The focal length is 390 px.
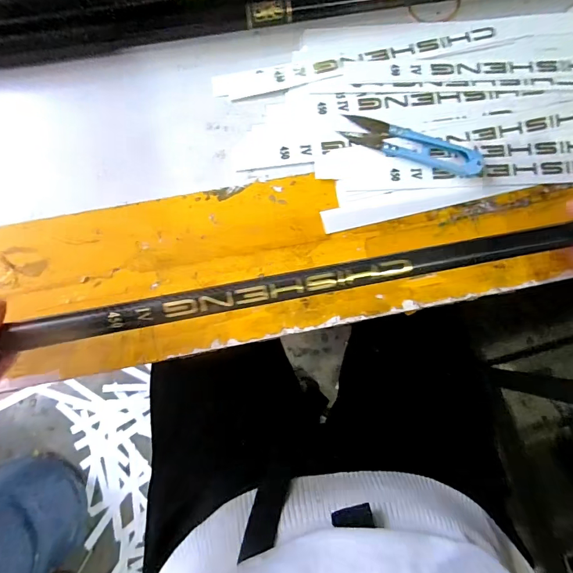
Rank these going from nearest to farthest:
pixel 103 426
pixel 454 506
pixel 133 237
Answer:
pixel 133 237 → pixel 454 506 → pixel 103 426

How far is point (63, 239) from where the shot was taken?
271mm

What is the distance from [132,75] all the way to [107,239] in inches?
5.05

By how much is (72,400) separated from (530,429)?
3.604 ft

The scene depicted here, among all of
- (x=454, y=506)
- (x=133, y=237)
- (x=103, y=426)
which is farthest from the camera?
(x=103, y=426)

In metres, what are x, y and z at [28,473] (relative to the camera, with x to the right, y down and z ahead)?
(-0.607, 0.441, 0.908)

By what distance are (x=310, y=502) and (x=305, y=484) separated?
2.0 centimetres

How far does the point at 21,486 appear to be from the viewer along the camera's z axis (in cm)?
89.2

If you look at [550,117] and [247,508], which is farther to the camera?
[247,508]

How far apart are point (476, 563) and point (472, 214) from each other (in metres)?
0.249

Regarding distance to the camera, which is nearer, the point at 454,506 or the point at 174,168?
the point at 174,168

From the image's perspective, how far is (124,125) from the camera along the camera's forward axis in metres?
0.289

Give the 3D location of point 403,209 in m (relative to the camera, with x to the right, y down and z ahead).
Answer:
(0.084, -0.056, 0.278)

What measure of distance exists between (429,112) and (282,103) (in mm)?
109

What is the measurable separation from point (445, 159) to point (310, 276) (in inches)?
5.70

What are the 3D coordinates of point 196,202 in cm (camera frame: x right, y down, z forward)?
(-6.5, -6.0, 27.6)

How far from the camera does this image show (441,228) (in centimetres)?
27.7

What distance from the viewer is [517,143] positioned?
11.11 inches

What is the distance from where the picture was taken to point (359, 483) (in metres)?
0.344

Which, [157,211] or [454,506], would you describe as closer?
[157,211]

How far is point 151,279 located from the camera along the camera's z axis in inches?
10.55

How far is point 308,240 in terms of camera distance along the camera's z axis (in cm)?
27.4

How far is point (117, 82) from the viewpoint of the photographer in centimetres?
29.1
